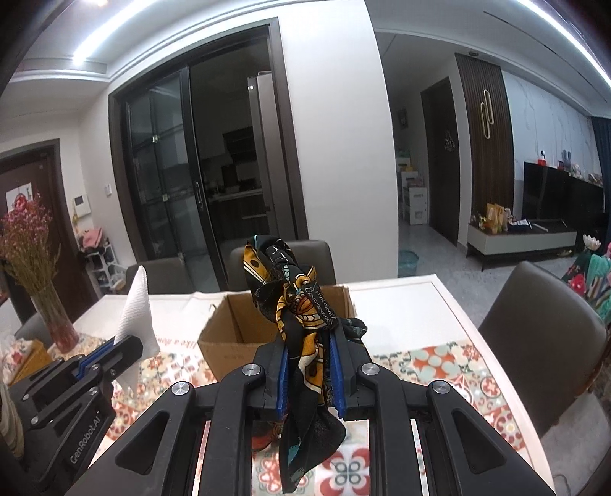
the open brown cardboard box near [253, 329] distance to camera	0.47 m.
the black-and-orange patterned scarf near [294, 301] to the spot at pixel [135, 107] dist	2.28 m.
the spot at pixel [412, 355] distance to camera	0.42 m.
